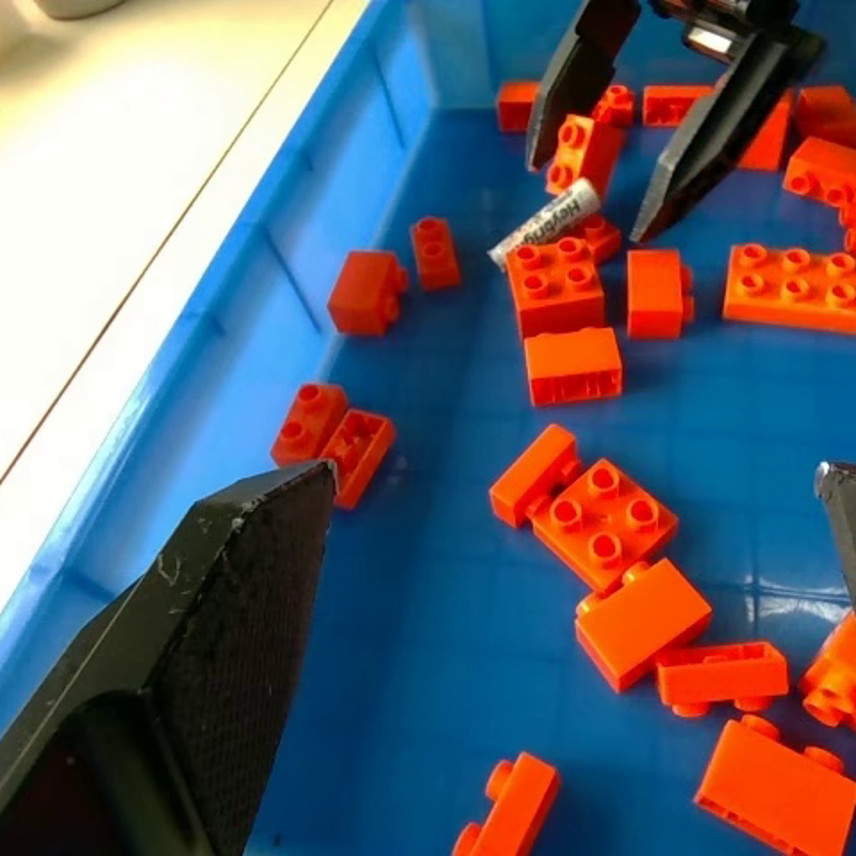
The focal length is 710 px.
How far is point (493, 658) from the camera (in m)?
0.191
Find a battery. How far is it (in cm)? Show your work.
Position in the image: (541, 225)
Edges: (496, 263), (595, 189)
Size in the image = sqrt((595 - 496)**2 + (263 - 189)**2) = 124 px
Physical size ~ 4.5 cm
Distance from the camera = focal length * physical size / size in the image = 710 * 4.5 / 124 = 25.8 cm
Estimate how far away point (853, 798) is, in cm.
14.9
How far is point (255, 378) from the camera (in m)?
0.214
